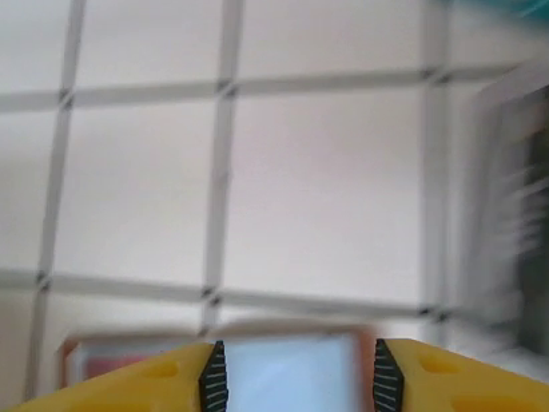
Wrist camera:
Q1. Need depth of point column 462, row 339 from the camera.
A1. 20.7 centimetres

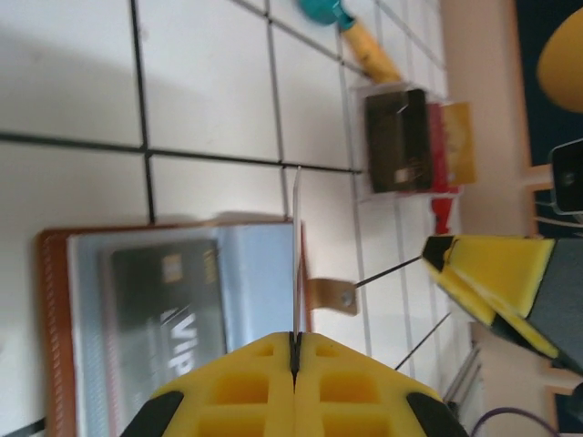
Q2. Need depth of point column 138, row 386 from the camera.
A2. 14.0 centimetres

